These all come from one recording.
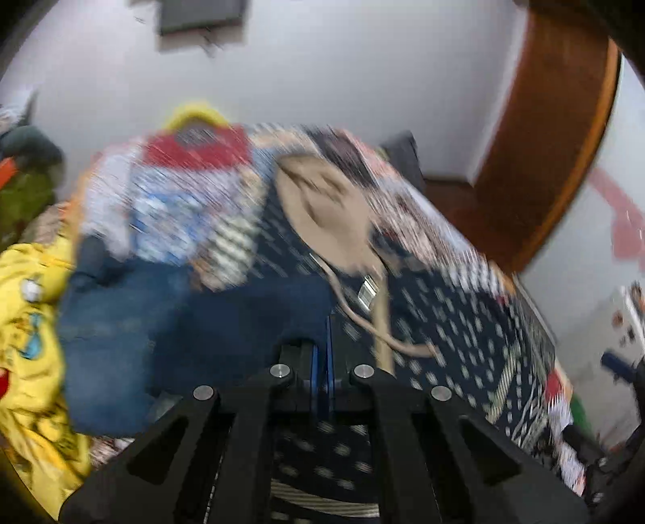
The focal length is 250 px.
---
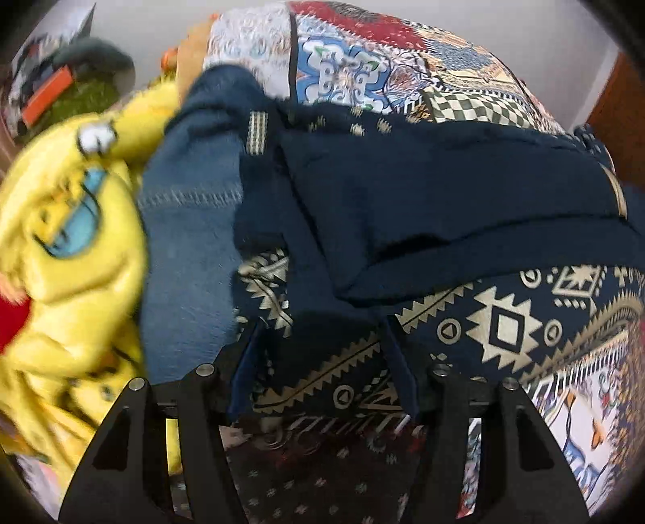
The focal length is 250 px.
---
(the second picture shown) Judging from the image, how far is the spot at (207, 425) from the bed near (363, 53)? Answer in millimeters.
355
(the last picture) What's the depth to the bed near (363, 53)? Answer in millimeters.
223
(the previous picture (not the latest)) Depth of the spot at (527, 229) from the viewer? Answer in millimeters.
1310
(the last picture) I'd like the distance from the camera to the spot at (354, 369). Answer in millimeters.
102
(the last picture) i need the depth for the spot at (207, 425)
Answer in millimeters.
50
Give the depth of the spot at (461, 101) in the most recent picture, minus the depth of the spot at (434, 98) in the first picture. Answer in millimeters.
-955
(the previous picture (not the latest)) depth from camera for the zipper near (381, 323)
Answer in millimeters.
236
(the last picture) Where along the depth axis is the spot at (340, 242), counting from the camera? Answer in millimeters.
112
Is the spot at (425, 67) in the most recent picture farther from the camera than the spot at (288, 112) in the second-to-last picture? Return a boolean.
False
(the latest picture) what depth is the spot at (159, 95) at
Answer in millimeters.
172
